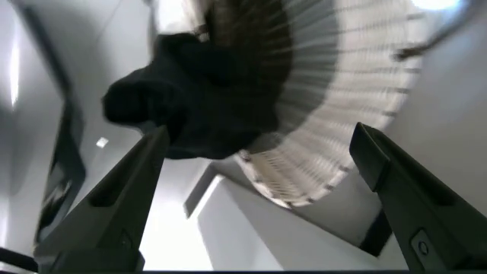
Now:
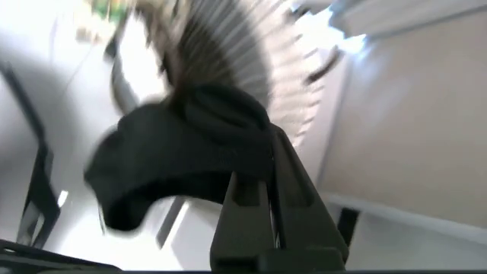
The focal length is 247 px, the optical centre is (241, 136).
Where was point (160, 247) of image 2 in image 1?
[187, 216]
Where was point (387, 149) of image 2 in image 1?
[463, 147]
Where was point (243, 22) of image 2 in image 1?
out of view
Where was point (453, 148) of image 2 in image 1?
out of view
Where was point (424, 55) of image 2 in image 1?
out of view
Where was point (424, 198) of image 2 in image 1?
out of view
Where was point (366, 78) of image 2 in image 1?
[453, 53]
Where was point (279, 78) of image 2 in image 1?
[353, 47]
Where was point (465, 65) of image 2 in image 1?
out of view
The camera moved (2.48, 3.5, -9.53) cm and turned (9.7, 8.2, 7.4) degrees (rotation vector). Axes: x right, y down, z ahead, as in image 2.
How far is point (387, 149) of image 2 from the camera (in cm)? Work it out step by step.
In image 1: (463, 147)
Lens distortion: too large to triangulate
Depth ~ 90.5 cm
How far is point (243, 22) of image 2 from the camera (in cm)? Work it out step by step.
In image 1: out of view, so can't triangulate
Depth ~ 57.1 cm
